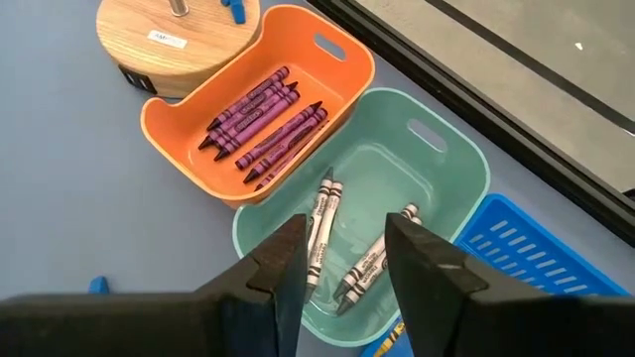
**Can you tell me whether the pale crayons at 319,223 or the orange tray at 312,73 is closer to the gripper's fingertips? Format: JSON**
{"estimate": "pale crayons"}

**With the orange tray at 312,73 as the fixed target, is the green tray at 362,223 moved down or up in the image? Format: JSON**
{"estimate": "up"}

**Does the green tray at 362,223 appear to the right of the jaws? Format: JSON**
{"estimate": true}

